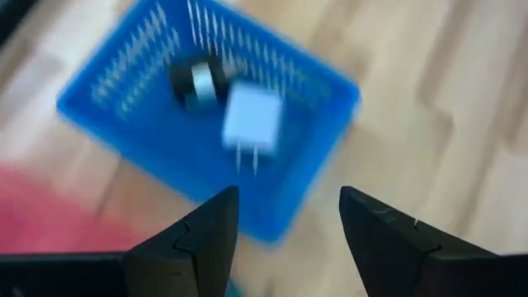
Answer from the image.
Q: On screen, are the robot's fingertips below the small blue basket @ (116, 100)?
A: yes
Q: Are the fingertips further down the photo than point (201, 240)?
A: no
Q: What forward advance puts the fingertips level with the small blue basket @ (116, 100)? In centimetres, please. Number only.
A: 9.7
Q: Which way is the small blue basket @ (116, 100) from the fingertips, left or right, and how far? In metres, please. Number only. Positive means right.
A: -0.120
